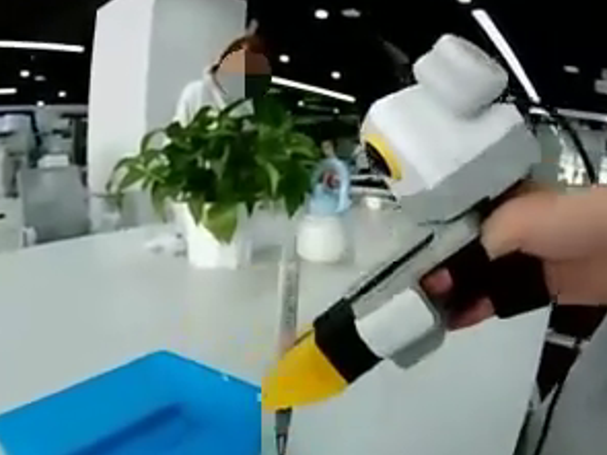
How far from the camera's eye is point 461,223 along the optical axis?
0.18m

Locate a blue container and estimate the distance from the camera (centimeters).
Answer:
(132, 447), 28.3 centimeters

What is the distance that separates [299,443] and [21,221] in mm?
2398

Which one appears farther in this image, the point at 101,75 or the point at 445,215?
the point at 101,75

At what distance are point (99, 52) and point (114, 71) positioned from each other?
12.64 inches

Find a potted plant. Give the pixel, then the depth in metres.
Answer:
[223, 165], 0.702 metres

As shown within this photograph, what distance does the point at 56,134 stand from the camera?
15.457 feet

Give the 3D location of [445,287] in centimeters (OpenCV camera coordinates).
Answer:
(6.2, 2.6, 18.2)

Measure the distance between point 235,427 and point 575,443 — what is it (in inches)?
9.43

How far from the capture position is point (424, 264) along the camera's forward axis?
181 millimetres

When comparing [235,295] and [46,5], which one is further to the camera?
[46,5]

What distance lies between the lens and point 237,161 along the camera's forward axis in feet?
2.45

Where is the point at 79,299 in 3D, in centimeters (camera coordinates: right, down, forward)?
(-35.5, 10.7, 61.5)

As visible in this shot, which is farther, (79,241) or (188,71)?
(188,71)

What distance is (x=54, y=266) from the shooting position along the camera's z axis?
2.631 ft

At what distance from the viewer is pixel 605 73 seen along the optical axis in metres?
3.78

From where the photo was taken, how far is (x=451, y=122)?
183 millimetres

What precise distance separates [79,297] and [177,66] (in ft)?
8.74

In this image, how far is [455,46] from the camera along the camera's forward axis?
7.00 inches
